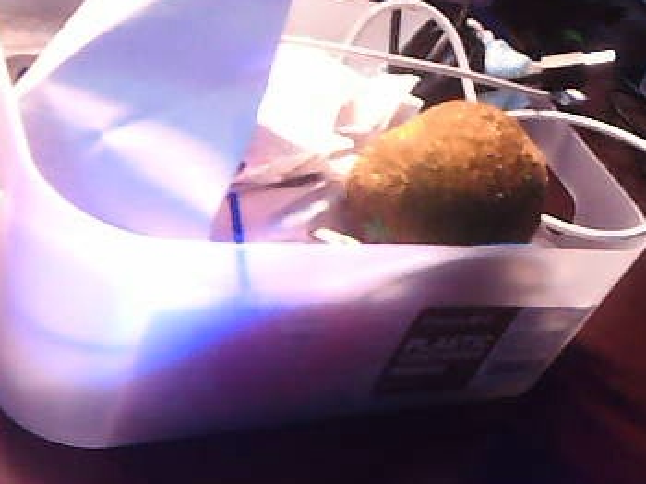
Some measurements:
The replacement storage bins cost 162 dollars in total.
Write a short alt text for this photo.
A brown, kiwi-like object sits in a pale plastic bin with white cables, under bright bluish light.
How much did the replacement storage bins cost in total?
162 dollars
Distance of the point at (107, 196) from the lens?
Around 0.238 m.
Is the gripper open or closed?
Can't tell from this photo
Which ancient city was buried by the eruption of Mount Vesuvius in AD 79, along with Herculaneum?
Pompeii
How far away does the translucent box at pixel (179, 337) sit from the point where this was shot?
Around 0.230 m.
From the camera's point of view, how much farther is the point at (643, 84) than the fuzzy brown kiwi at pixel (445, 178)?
Around 0.404 m.
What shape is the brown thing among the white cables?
It is a rounded, slightly lumpy oval.
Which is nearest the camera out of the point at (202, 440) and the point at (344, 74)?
The point at (202, 440).
